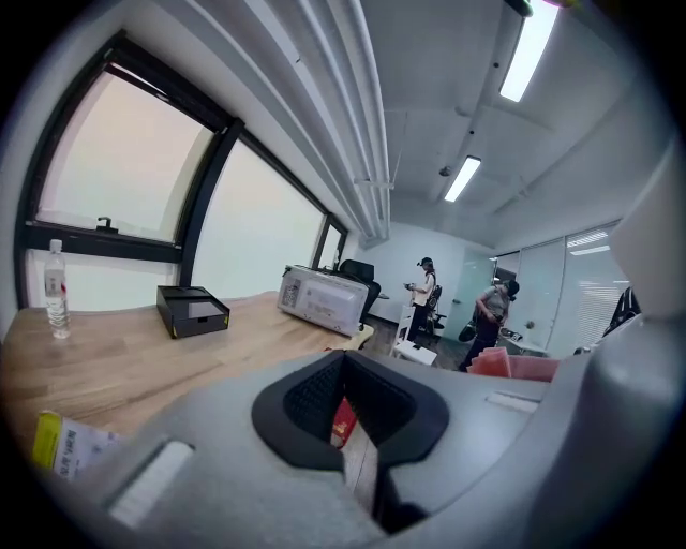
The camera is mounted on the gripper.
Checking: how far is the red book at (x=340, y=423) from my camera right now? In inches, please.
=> Approximately 10 in.
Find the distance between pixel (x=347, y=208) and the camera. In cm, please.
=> It's 224 cm away.
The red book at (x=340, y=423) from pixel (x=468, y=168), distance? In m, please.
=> 2.87 m
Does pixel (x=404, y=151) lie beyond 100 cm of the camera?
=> Yes
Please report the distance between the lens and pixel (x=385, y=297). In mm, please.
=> Around 3132 mm.
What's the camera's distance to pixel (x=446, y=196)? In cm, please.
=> It's 259 cm away.
